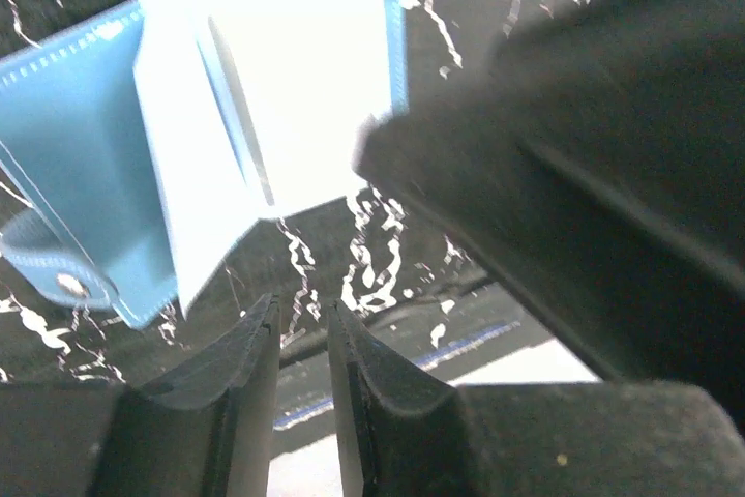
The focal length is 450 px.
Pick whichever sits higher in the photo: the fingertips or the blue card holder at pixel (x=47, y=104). The blue card holder at pixel (x=47, y=104).
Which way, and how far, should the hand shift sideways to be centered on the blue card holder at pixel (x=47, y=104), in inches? 3.0 in left.
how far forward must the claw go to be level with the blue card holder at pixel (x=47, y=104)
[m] 0.037 m.
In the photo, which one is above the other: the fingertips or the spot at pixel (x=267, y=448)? The fingertips.
